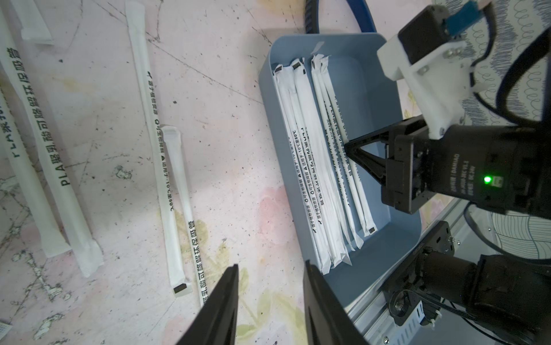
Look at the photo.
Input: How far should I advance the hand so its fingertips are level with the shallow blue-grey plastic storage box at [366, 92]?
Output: Approx. 0.238 m
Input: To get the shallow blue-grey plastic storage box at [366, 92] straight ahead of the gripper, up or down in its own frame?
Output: Up
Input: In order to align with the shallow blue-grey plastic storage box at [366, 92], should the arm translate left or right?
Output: Right
